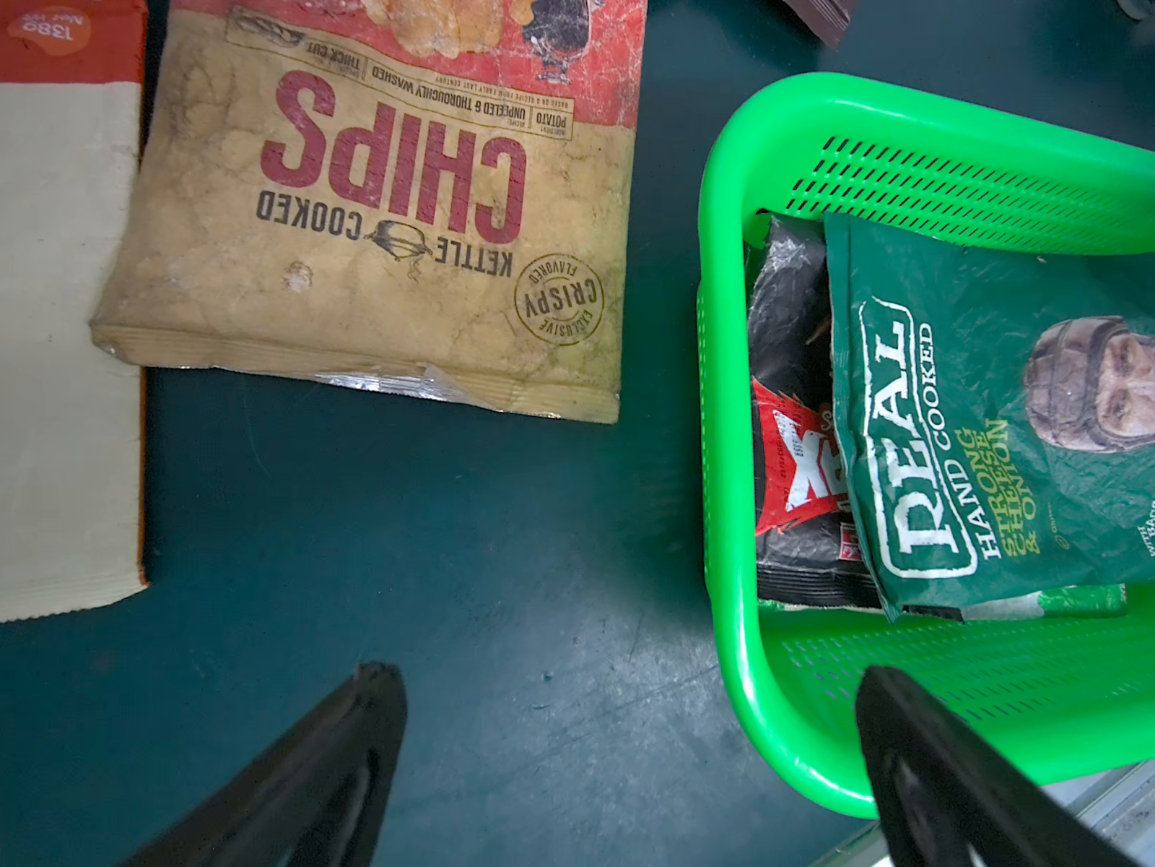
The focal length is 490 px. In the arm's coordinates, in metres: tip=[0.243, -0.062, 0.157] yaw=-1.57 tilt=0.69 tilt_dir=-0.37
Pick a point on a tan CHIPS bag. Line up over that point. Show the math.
Tan CHIPS bag: at (381, 203)
Where the gripper would land: (547, 584)
Gap right in the image ≈ -0.081 m
Gap up in the image ≈ 0.162 m
Image right, in the arm's axes = (cos(yaw), sin(yaw)) = (cos(-1.57), sin(-1.57)) = (0.001, -1.000)
Image up, in the arm's axes = (-sin(yaw), cos(yaw)) = (1.000, 0.001)
Move = gap right × image right + gap up × image up = -0.081 × (0.001, -1.000) + 0.162 × (1.000, 0.001) = (0.162, 0.081) m
Target = tip + move = (0.243, -0.062) + (0.162, 0.081) = (0.405, 0.019) m
Distance to move = √(0.162² + 0.081²) = 0.181 m
Already lined up (within 0.02 m)? 0.181 ≥ 0.02, so no
